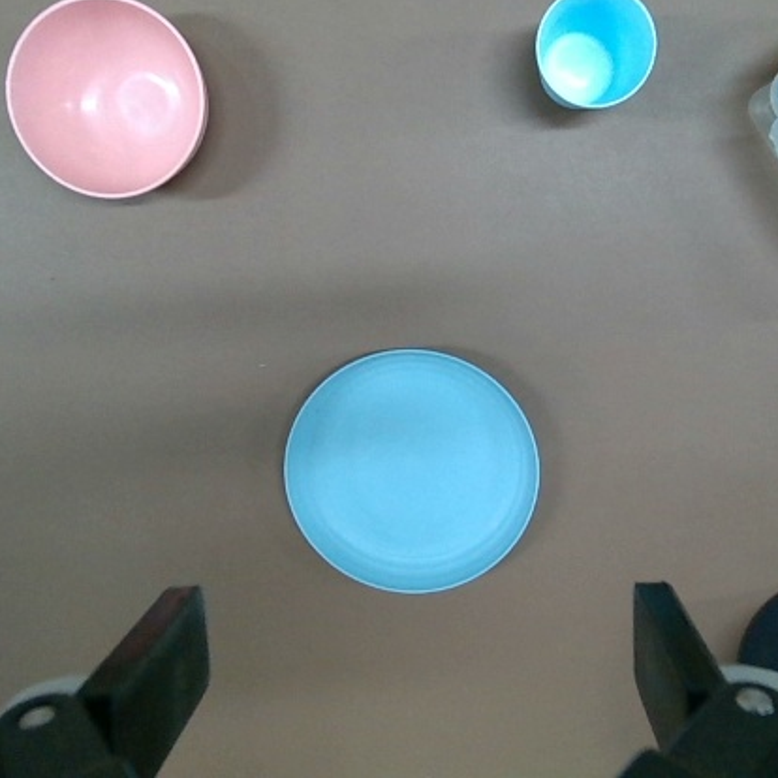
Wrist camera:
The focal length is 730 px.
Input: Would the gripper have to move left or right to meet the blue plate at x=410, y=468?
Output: Left.
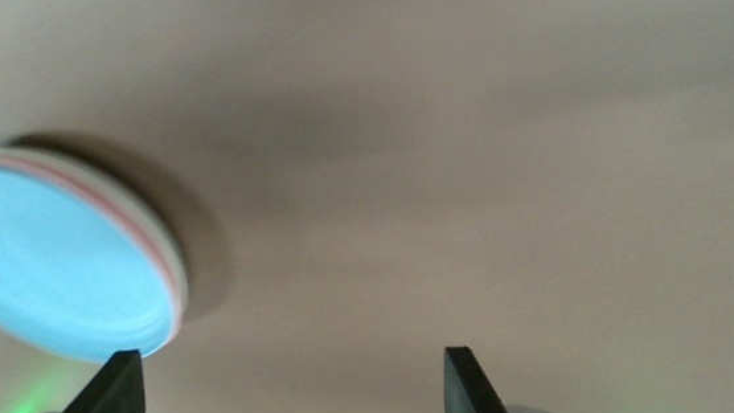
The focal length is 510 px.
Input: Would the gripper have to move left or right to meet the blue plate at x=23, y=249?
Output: Left.
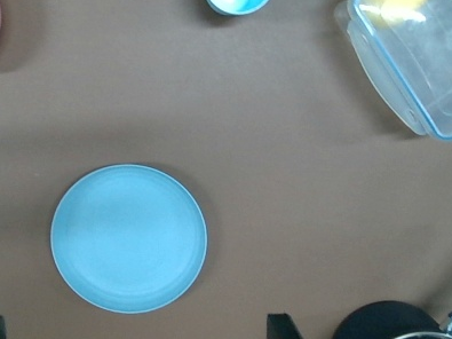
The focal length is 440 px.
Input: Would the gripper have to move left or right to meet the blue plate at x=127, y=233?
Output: Left.
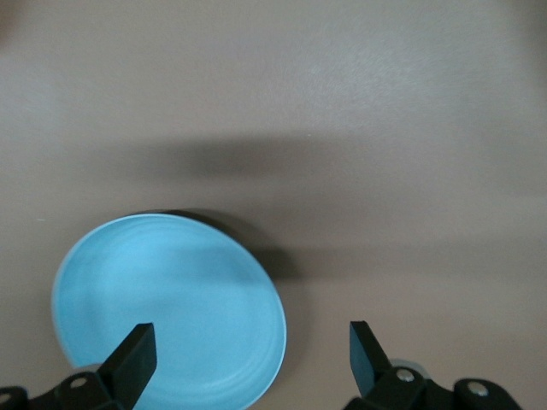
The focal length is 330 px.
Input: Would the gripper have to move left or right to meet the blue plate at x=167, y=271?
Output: Left.
